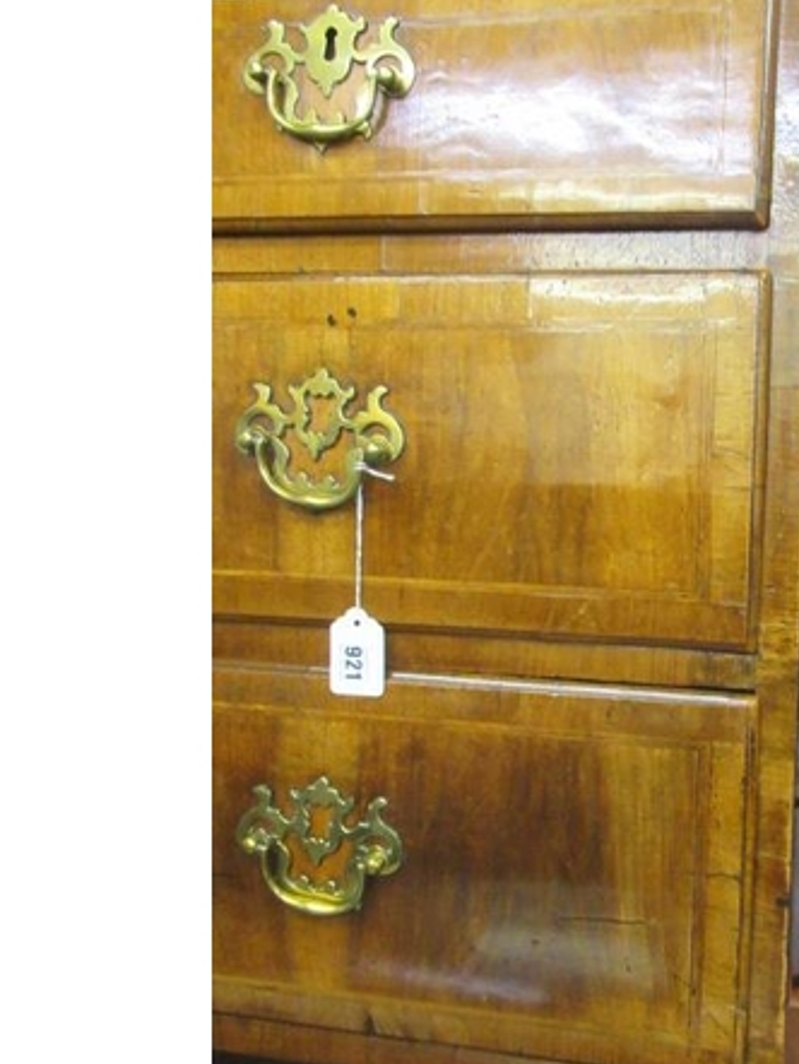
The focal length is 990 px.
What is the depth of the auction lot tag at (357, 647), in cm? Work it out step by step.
Edges: (357, 606), (357, 697)
Actual size ≈ 5.0 cm
Size in the image = 697 - 606 = 91 px
Depth = focal length · actual size / size in the image = 990 · 5.0 / 91 = 54.4 cm
